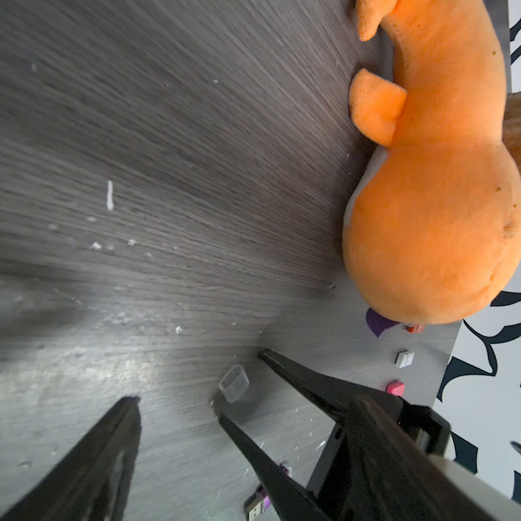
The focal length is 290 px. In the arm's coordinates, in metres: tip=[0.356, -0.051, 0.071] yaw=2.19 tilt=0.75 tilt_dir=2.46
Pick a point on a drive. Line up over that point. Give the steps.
Drive: pixel (258, 504)
Where the gripper would land: (159, 341)
Error right in the image: about 0.067 m
Error up in the image: about -0.163 m
Image right, in the arm's axes = (cos(yaw), sin(yaw)) = (cos(2.19), sin(2.19)) = (-0.580, 0.814)
Image up, in the arm's axes = (-sin(yaw), cos(yaw)) = (-0.814, -0.580)
Move = error right * image right + error up * image up = 0.067 * (-0.580, 0.814) + (-0.163) * (-0.814, -0.580) = (0.094, 0.149) m
Goal = tip + move = (0.356, -0.051) + (0.094, 0.149) = (0.450, 0.098) m
Length of the move = sqrt(0.094^2 + 0.149^2) = 0.176 m
Lined up before moving (within 0.02 m)? 0.176 >= 0.02, so no
